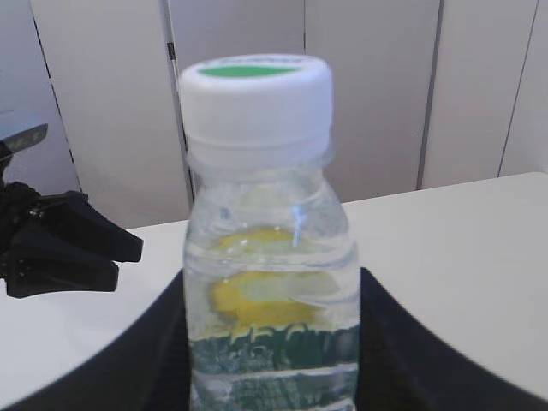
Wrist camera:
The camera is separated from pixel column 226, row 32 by 1202 mm.
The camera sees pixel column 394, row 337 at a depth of 80 mm.
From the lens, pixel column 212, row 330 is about 98 mm away.
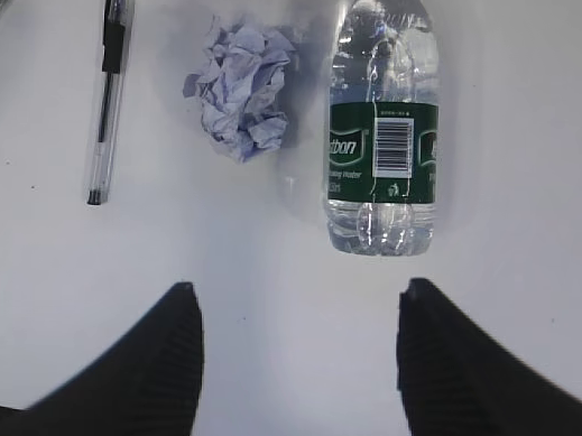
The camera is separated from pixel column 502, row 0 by 330 mm.
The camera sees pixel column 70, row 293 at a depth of 364 mm.
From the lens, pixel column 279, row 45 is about 314 mm away.
